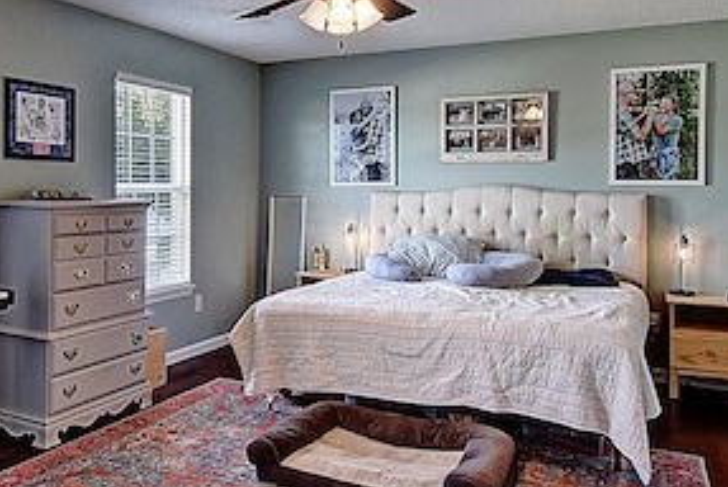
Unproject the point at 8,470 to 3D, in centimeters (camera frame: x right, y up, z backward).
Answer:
(-172, -110, -341)

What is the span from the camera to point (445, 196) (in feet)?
19.9

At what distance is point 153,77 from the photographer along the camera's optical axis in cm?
522

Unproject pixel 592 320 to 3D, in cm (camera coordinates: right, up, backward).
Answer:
(107, -36, -393)

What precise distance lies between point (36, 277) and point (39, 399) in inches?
25.4

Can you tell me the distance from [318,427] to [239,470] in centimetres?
48

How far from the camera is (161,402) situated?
15.3 ft

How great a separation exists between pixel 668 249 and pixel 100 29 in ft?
13.9

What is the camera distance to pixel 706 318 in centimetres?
552

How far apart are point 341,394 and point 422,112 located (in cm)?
283

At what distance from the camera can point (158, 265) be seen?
555cm

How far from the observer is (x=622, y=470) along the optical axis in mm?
3907

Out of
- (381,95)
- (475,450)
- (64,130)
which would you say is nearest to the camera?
(475,450)

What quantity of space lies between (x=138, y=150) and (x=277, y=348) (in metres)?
2.00

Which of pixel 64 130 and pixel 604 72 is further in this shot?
pixel 604 72

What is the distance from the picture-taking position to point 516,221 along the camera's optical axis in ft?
19.2

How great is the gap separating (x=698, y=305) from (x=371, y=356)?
2450mm

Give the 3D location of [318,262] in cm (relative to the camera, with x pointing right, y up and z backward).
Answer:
(-44, -15, -653)

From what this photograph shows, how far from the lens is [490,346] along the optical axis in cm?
388

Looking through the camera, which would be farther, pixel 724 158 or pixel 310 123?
pixel 310 123

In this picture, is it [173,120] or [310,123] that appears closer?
[173,120]

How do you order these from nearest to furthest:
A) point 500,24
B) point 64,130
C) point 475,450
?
point 475,450, point 64,130, point 500,24

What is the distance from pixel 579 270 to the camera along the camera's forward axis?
18.4ft
